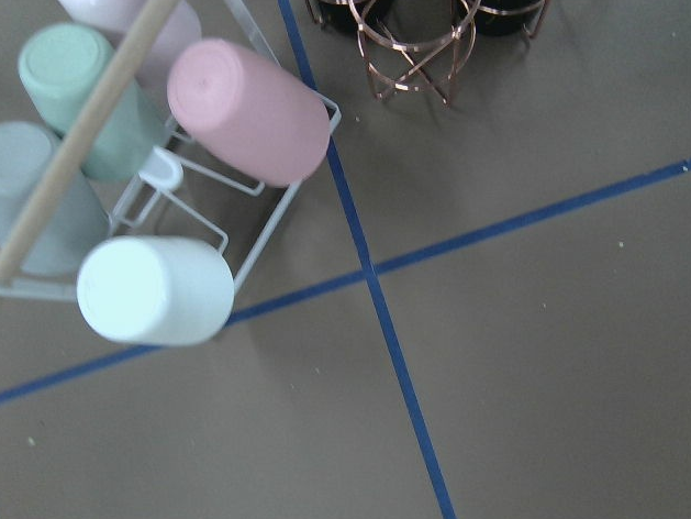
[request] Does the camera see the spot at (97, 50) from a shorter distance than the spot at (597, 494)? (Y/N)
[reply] Y
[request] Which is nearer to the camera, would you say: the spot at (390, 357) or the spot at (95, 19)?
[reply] The spot at (95, 19) is closer to the camera.
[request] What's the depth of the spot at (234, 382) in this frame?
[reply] The depth is 0.442 m.
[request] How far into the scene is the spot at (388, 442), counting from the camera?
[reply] Approximately 0.420 m.
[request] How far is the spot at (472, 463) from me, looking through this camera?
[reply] Roughly 0.410 m from the viewpoint.
